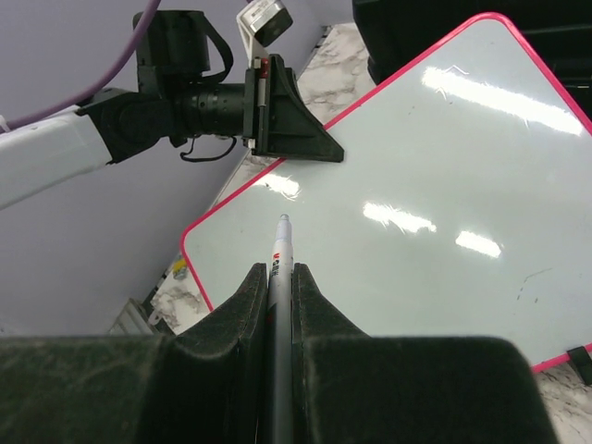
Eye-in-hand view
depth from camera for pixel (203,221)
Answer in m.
around 0.413 m
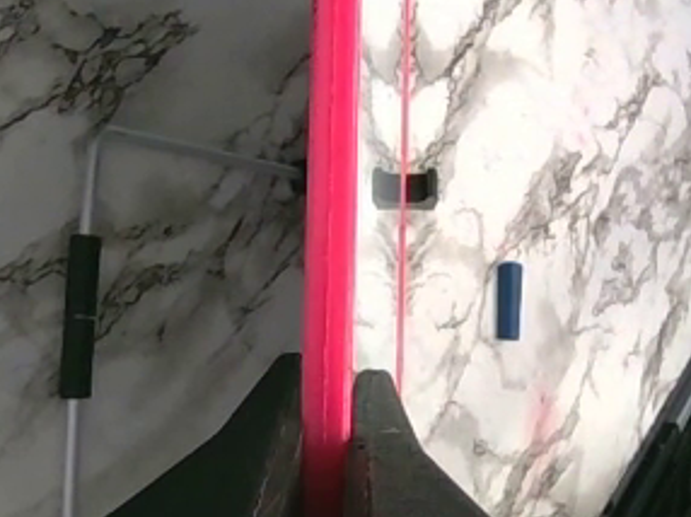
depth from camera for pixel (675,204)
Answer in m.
around 0.700 m
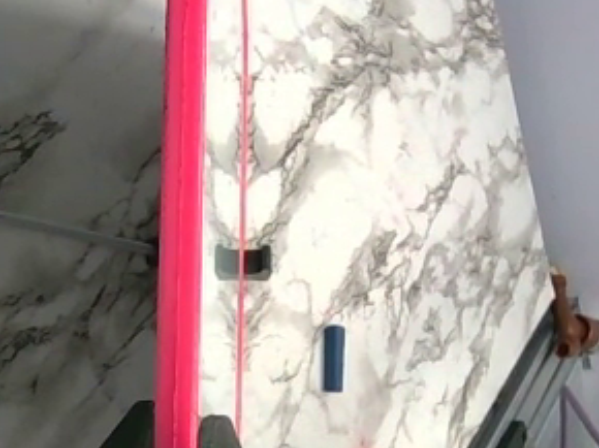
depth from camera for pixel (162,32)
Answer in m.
around 0.413 m
